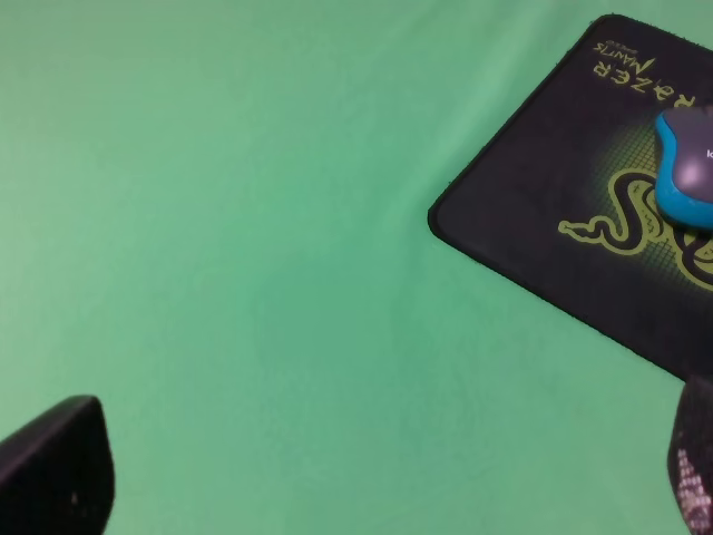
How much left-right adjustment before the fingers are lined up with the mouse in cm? right by 19.6
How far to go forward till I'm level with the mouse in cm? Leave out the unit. 31.6
